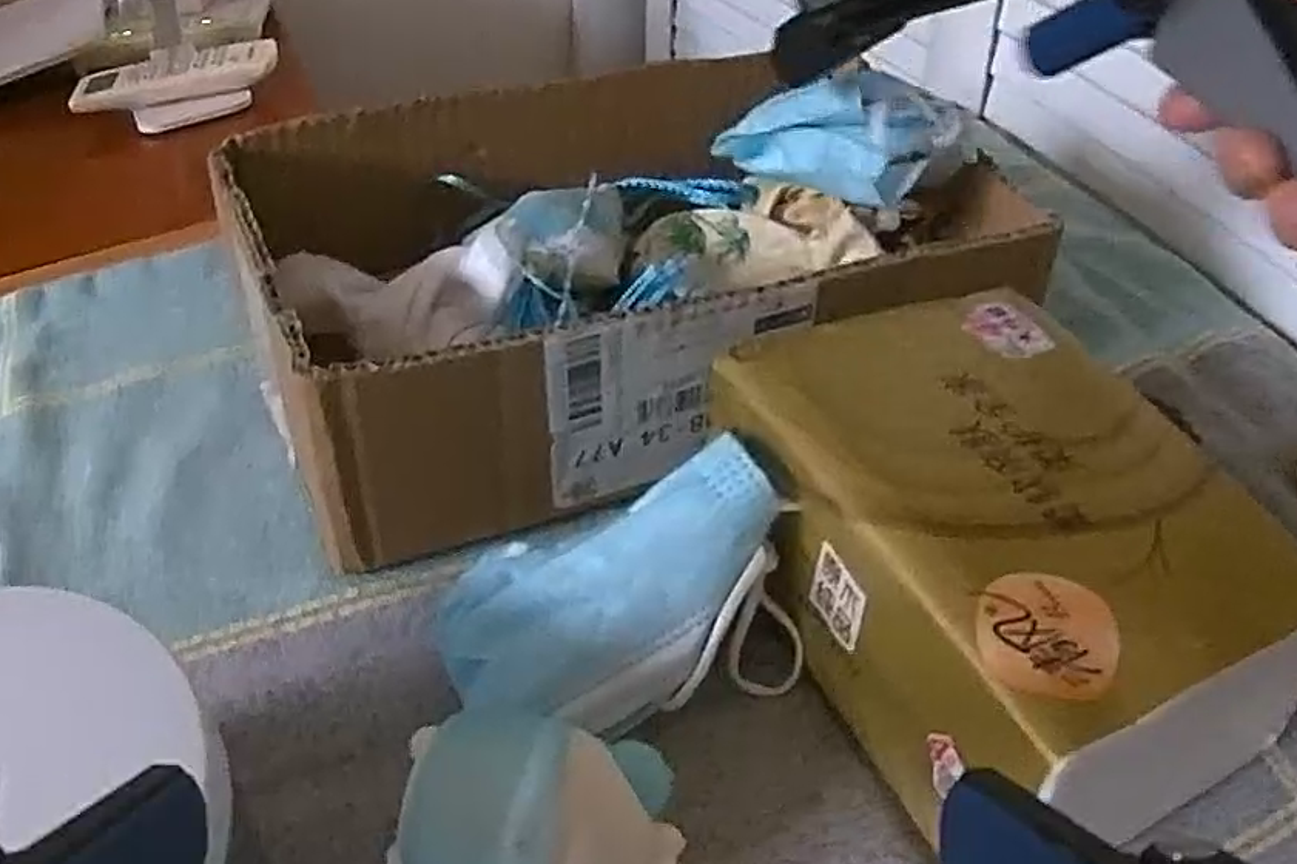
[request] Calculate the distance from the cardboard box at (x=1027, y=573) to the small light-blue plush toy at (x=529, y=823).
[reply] Approximately 10.7 cm.
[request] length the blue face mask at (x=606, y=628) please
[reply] Approximately 7.5 cm.
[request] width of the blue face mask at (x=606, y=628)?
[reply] Approximately 4.2 cm.
